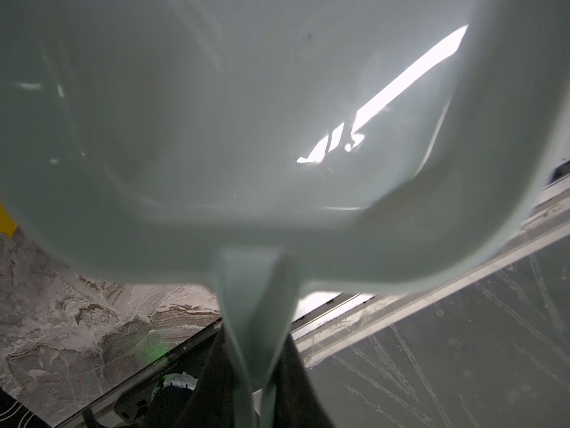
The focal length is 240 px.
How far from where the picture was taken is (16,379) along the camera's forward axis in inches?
11.10

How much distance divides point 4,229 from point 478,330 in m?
0.434

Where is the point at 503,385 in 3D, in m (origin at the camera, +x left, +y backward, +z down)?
(-0.196, -0.252, 0.145)

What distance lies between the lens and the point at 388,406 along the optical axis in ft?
0.879

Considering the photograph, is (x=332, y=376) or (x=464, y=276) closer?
(x=464, y=276)

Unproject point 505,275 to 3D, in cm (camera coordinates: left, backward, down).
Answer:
(-17.0, -21.1, 4.4)

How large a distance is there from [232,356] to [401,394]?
259 mm

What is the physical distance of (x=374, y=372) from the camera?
25.2cm

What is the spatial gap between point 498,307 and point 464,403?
0.107 metres

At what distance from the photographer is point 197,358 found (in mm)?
255

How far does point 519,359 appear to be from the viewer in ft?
0.790

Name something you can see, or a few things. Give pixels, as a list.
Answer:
- glossy pale dustpan (180,129)

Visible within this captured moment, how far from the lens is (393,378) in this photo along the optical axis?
25.3cm

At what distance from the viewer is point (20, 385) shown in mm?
286

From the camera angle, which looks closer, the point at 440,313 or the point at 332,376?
the point at 440,313

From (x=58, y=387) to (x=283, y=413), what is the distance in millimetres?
399

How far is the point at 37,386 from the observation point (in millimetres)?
286

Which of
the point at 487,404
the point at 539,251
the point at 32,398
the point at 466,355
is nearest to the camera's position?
the point at 539,251
